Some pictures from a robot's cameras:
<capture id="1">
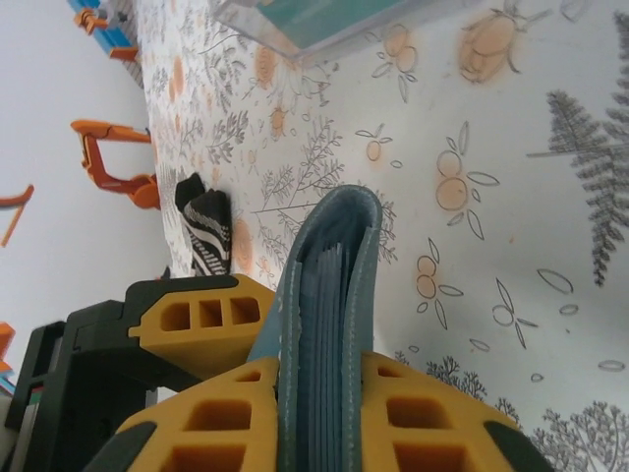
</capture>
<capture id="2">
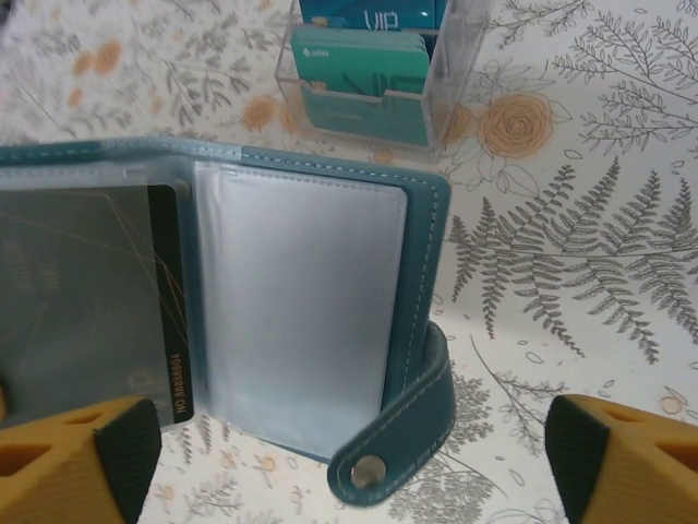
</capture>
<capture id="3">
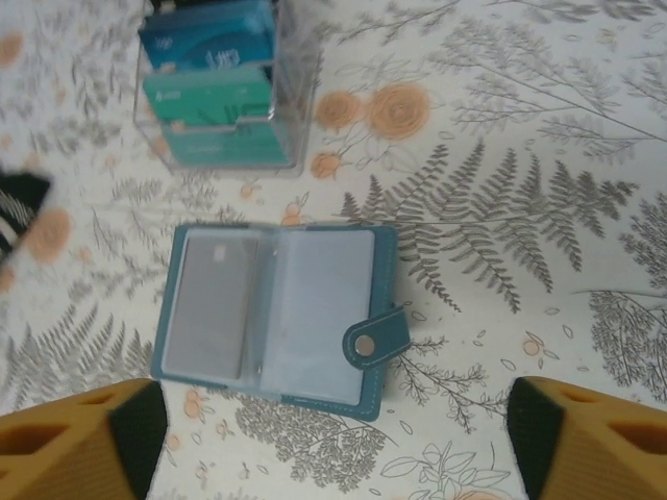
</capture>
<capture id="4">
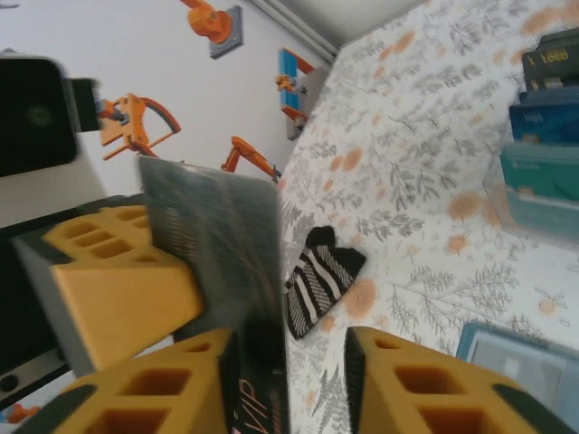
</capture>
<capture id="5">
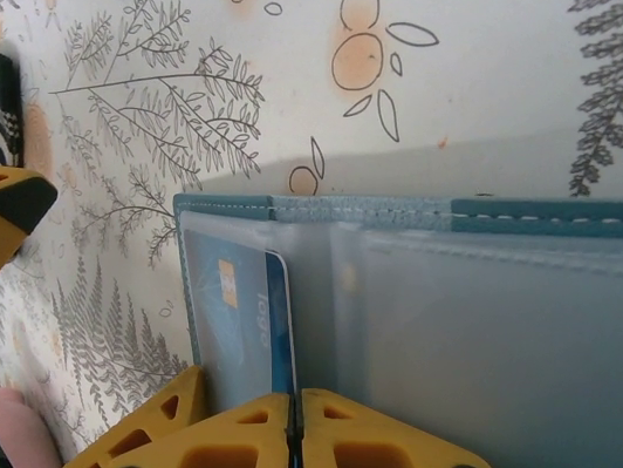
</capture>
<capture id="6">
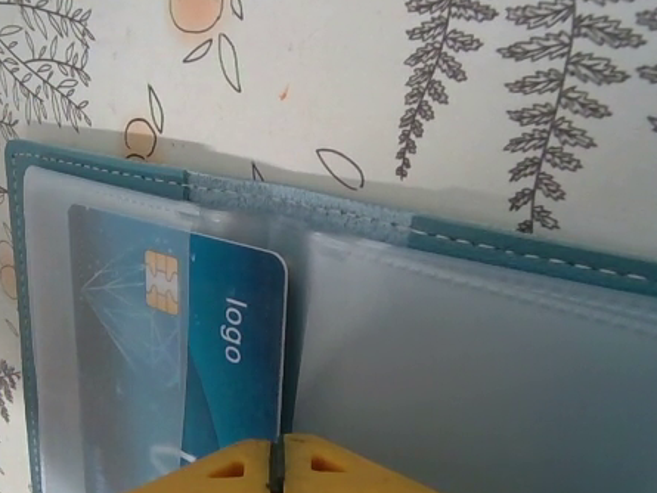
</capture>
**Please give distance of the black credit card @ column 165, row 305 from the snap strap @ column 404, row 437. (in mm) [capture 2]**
79

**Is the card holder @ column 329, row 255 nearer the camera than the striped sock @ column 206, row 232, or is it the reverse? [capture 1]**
card holder

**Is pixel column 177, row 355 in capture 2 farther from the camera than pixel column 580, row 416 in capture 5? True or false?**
true

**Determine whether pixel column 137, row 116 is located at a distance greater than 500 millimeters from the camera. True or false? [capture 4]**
true

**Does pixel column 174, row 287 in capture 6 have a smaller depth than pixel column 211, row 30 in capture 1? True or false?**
true

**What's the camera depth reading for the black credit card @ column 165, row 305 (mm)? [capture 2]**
128

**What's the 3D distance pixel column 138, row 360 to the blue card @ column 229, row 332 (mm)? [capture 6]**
29

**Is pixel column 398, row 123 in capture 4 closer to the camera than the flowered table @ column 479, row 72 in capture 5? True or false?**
false

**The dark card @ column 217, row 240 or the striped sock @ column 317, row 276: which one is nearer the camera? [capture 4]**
dark card

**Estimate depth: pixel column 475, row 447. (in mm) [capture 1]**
56

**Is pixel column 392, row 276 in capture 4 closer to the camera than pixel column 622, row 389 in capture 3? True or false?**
false

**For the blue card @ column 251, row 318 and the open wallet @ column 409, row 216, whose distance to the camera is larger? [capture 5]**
blue card

